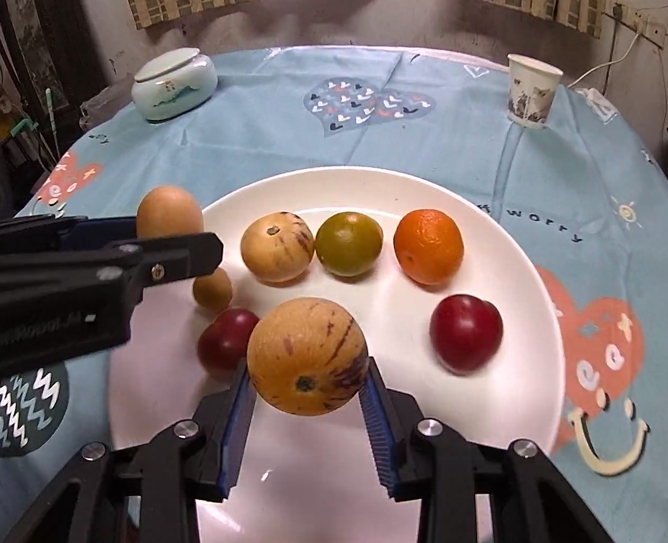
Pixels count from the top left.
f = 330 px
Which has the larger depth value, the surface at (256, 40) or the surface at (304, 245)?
surface at (256, 40)
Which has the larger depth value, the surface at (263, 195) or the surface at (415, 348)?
surface at (263, 195)
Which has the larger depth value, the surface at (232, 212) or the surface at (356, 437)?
surface at (232, 212)
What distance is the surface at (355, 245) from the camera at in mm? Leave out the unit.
185
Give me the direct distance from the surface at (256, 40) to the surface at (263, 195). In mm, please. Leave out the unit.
1042
